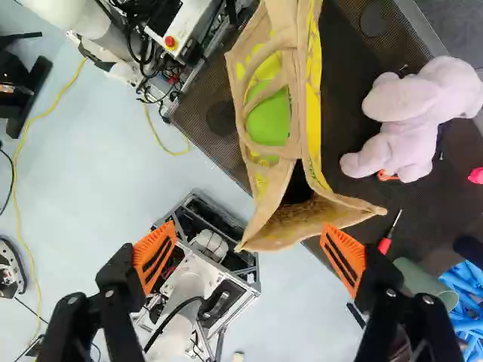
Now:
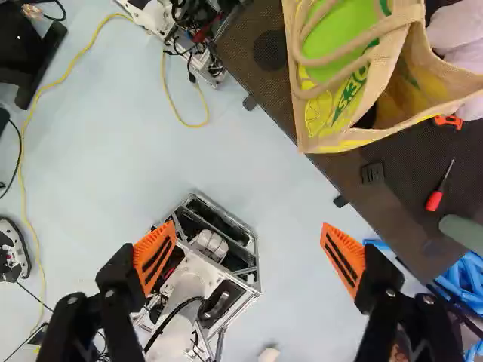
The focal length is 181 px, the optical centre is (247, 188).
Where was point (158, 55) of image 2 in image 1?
hidden
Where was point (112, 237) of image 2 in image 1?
[101, 256]
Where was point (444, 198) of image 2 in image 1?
[395, 242]
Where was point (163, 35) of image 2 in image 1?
[134, 86]
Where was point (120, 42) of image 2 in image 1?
[103, 76]
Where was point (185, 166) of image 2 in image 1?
[169, 190]
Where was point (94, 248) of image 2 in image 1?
[85, 266]
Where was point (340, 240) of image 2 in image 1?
on the gripper
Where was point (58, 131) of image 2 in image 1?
[48, 158]
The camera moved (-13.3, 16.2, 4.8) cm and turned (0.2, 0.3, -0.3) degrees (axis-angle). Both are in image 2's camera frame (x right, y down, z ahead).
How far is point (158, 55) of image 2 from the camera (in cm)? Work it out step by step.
Match in image 1: hidden, so can't triangulate
Depth ≈ 102.0 cm
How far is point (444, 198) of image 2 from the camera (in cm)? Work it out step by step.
Match in image 1: (395, 242)
Lens distortion: too large to triangulate
Depth ≈ 56.5 cm
